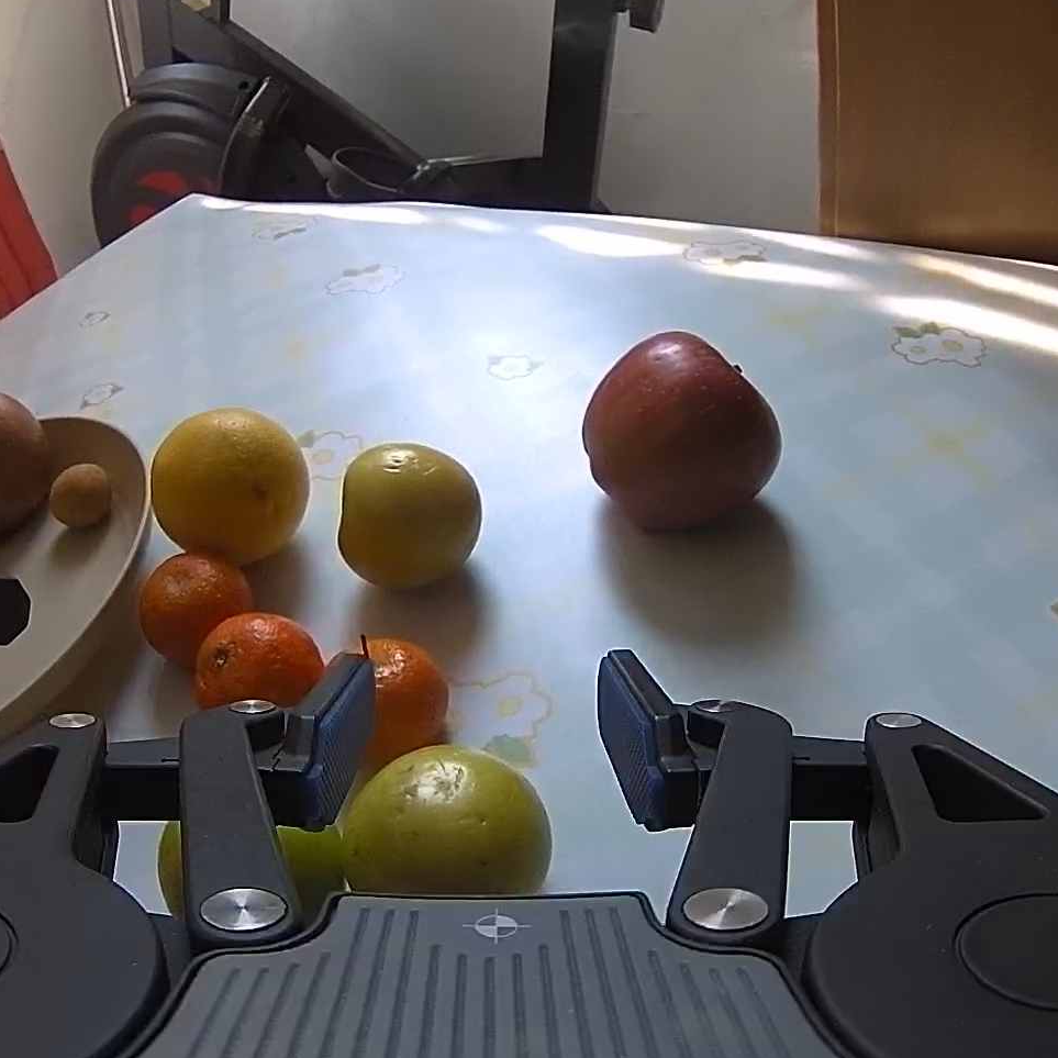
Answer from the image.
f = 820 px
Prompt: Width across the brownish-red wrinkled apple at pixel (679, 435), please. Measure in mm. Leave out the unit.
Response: 57

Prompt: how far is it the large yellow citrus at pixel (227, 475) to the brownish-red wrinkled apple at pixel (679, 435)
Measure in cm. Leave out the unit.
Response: 14.5

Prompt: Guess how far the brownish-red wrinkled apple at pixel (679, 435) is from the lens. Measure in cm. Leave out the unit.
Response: 23.8

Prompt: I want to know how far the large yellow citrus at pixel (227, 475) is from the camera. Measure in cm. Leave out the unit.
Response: 26.3

